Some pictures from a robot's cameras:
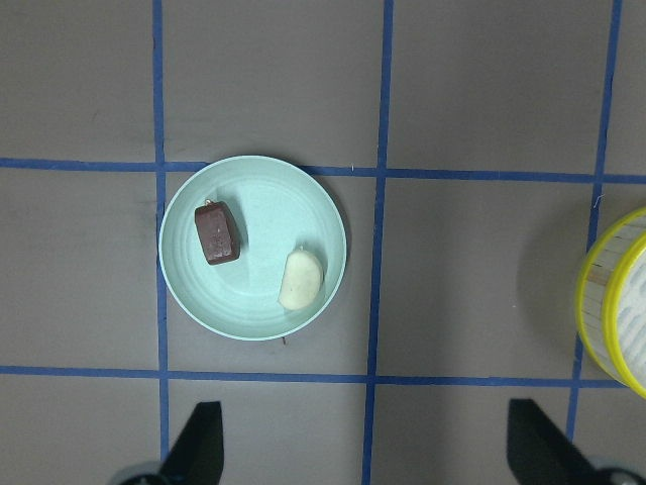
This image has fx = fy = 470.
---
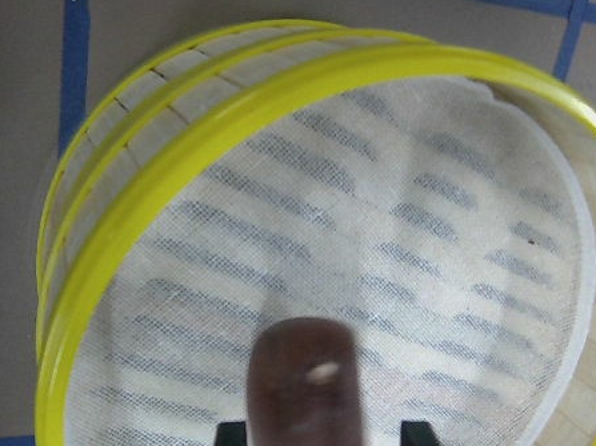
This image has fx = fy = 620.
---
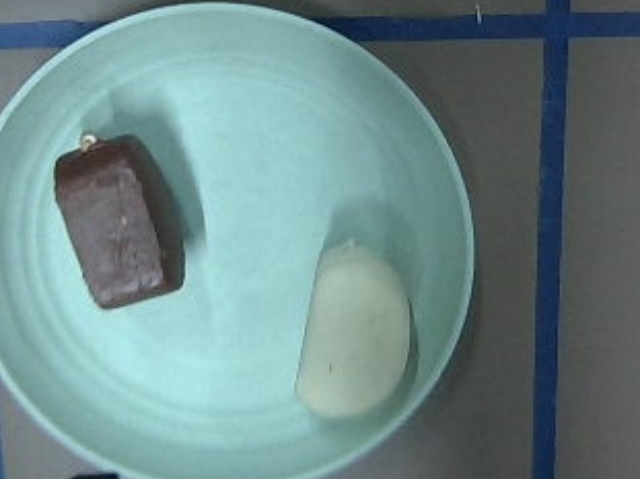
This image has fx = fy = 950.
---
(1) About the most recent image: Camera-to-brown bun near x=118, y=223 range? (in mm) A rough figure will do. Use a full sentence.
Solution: The camera is separated from the brown bun near x=118, y=223 by 351mm.
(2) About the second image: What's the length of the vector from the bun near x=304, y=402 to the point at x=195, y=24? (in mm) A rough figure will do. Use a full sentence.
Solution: The vector from the bun near x=304, y=402 to the point at x=195, y=24 has a length of 161mm.
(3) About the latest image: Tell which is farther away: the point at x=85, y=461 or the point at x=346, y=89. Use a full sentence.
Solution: Between the point at x=85, y=461 and the point at x=346, y=89, the greater distance from the camera belongs to the point at x=85, y=461.
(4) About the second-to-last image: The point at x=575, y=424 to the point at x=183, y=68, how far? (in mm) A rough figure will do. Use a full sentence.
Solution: The estimated distance from the point at x=183, y=68 to the point at x=575, y=424 is 217mm.
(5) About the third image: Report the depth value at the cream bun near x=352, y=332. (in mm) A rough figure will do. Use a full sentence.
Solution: From where the picture was taken, the cream bun near x=352, y=332 is about 368mm away.
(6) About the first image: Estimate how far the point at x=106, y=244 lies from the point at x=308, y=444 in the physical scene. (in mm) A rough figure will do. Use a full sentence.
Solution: From the point at x=308, y=444 to the point at x=106, y=244 it is 328mm.
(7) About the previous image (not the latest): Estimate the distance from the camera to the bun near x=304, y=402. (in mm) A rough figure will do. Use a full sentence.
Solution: The estimated depth of the bun near x=304, y=402 from the camera is 187mm.
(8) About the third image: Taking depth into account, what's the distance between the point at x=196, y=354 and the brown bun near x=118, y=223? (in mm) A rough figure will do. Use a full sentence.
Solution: A string stretched from the point at x=196, y=354 to the brown bun near x=118, y=223 would measure 84mm.
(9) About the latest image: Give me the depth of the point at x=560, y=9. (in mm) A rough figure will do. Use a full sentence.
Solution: The distance from the camera to the point at x=560, y=9 is 371mm.
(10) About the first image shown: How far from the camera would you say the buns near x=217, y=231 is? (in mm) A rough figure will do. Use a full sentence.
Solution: As far as I can tell, the buns near x=217, y=231 are 476mm from the camera.
